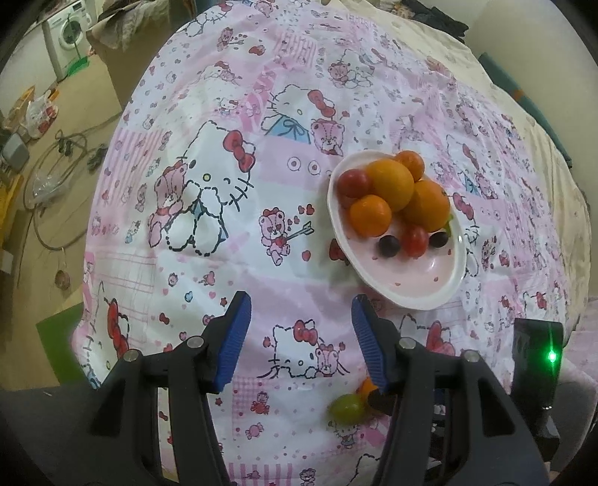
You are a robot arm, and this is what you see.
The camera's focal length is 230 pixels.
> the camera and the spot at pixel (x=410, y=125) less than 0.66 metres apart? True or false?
true
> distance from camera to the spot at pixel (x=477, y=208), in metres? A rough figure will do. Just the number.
0.29
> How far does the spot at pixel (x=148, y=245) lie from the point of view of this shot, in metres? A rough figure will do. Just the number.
0.16
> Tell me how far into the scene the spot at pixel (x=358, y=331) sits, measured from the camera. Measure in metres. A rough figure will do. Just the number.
0.10
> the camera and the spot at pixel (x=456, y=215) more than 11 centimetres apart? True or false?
true
